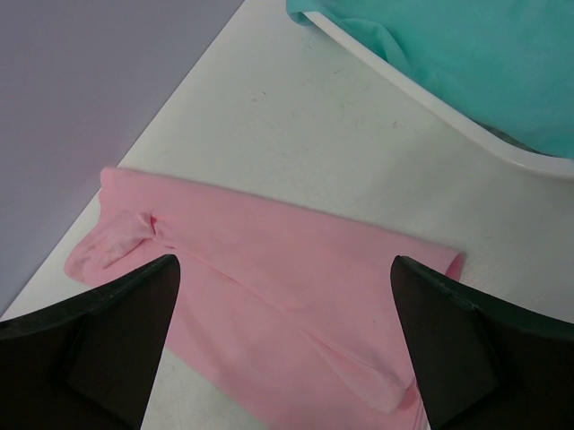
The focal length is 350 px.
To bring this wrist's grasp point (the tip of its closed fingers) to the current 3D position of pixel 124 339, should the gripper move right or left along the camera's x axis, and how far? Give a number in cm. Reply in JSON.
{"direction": "left", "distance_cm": 4.3}

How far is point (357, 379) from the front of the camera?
302 millimetres

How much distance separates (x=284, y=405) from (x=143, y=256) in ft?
1.01

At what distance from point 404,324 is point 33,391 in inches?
4.47

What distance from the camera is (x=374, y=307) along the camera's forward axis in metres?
0.31

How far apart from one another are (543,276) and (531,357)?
0.751ft

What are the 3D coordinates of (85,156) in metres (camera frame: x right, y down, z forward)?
(-0.340, -0.098, 0.596)

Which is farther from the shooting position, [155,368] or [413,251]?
[413,251]

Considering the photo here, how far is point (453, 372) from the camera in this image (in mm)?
92

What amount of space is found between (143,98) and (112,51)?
8.7cm

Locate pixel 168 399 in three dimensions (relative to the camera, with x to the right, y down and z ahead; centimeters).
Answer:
(-14.3, 22.7, 42.9)

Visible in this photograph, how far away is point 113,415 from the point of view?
0.10 meters

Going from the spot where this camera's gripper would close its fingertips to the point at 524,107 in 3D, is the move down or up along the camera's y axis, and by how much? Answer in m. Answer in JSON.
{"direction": "up", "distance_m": 0.085}

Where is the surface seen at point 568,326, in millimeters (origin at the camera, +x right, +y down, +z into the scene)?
(57, 23, 71)

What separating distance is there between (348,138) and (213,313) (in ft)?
0.83

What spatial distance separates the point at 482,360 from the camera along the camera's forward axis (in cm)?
7.8

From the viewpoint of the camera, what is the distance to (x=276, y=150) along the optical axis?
421 millimetres

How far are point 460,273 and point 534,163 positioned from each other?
11.6 centimetres

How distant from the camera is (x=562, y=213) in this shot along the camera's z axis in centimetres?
24.6

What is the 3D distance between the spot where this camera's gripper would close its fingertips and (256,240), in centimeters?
25.7

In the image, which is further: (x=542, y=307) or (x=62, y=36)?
(x=62, y=36)

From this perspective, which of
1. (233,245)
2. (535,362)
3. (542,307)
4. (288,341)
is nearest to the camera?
(535,362)

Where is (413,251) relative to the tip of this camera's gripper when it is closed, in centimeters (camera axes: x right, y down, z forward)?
(11.2, 1.3, 15.1)

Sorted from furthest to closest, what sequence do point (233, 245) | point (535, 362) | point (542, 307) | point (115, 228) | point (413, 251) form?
point (115, 228) → point (233, 245) → point (413, 251) → point (542, 307) → point (535, 362)

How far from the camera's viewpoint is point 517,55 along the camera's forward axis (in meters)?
0.24

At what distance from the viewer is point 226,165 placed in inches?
18.36

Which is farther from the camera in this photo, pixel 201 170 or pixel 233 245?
pixel 201 170
